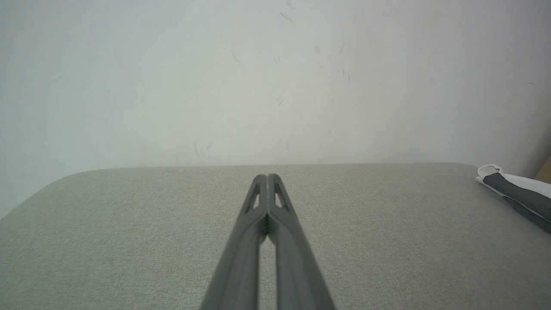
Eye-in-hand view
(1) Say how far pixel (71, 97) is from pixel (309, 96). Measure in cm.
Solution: 60.2 centimetres
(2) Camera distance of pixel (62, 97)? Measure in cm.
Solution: 49.8 centimetres
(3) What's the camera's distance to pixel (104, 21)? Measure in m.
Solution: 0.437 metres
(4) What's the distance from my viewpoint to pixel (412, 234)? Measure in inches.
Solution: 11.3 inches
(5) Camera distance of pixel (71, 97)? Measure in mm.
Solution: 501 millimetres
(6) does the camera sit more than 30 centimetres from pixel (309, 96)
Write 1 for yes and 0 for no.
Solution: 1
